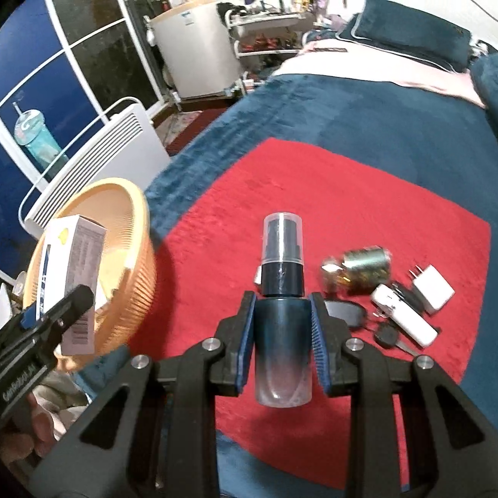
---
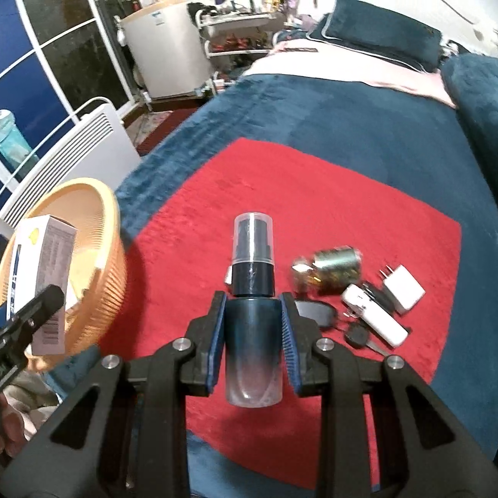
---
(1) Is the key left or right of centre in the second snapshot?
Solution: right
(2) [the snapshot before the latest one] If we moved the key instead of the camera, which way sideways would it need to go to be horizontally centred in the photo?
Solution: left
